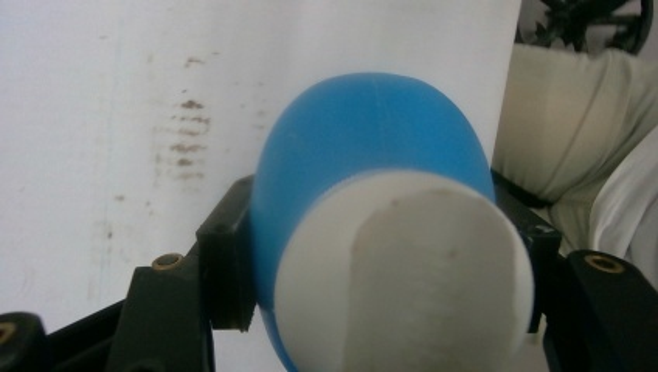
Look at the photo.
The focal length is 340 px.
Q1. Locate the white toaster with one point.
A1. no white toaster in this image

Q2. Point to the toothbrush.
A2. can't see any toothbrush

Q3. Is it the white cap at 404,272 or the spot at pixel 112,175 that's closer to the camera?
A3. the white cap at 404,272

